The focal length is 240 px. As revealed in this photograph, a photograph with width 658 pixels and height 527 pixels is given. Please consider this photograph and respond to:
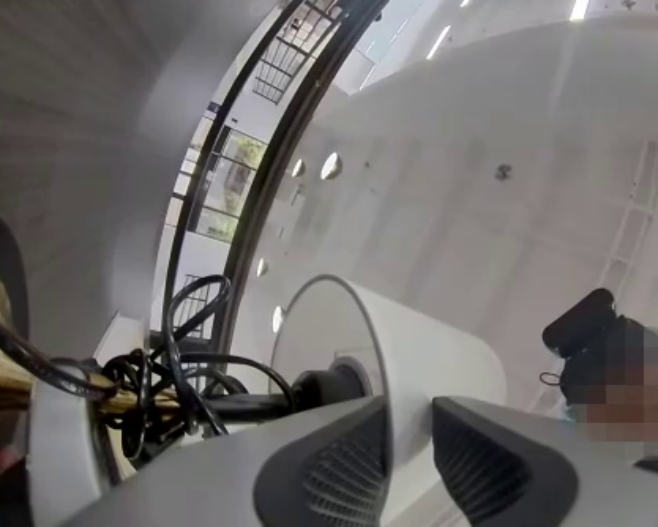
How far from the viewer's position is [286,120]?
734mm

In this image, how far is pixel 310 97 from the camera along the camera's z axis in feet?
2.35

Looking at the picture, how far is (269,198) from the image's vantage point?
0.79m

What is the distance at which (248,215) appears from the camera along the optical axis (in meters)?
0.79

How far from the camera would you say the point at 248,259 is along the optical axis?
2.738ft

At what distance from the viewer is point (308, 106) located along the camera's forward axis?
729mm

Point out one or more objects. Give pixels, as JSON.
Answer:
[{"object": "white shade", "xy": [411, 349]}]
